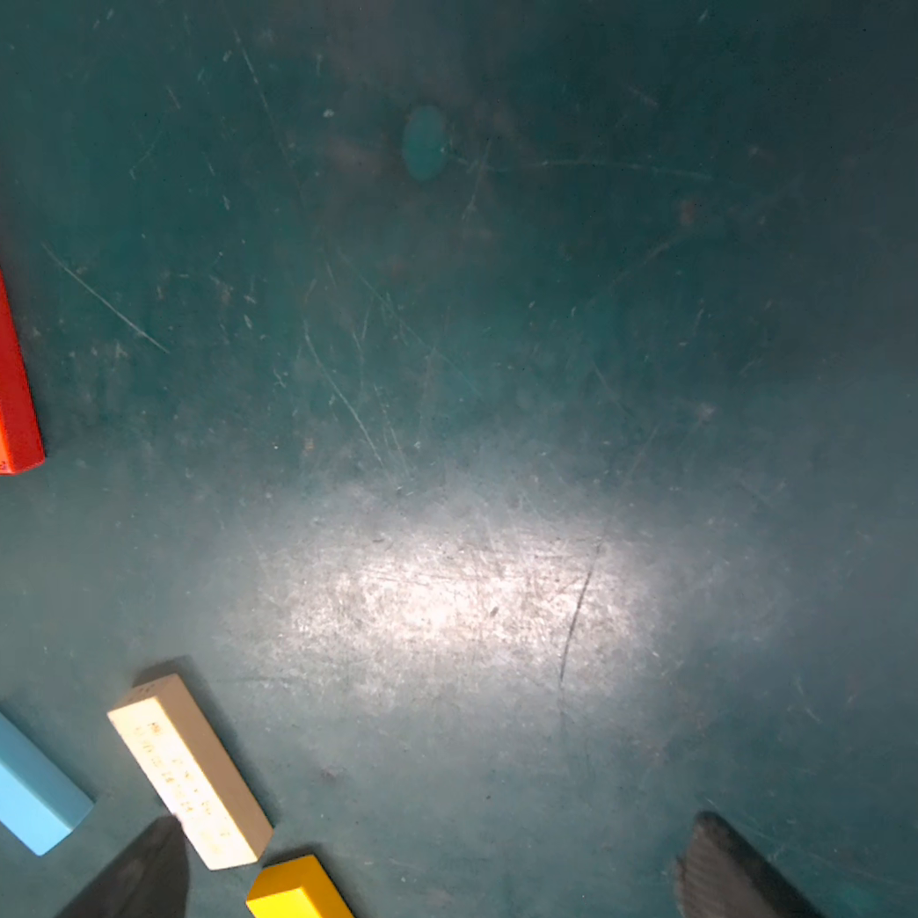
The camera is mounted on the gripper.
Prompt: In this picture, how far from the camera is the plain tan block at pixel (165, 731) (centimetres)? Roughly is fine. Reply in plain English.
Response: The plain tan block at pixel (165, 731) appears at a camera distance of 22 centimetres.

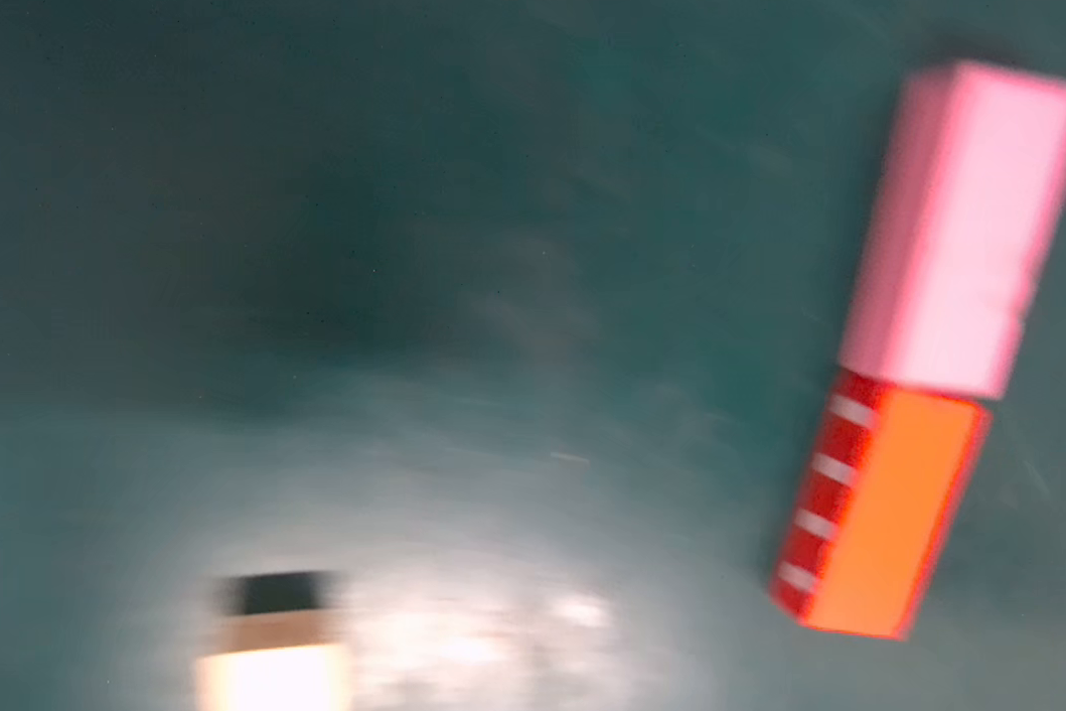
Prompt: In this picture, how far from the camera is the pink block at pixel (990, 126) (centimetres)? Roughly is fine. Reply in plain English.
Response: The pink block at pixel (990, 126) appears at a camera distance of 13 centimetres.

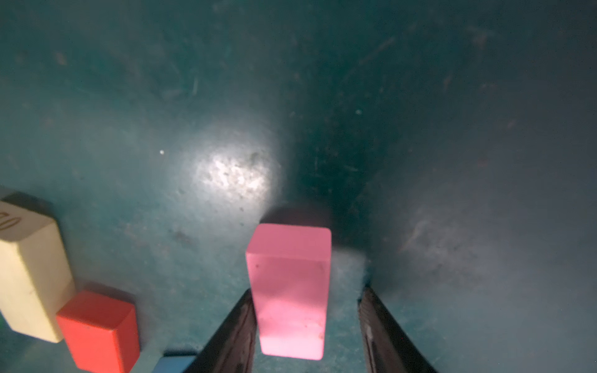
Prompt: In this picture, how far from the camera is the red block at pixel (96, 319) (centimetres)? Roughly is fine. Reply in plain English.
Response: The red block at pixel (96, 319) appears at a camera distance of 11 centimetres.

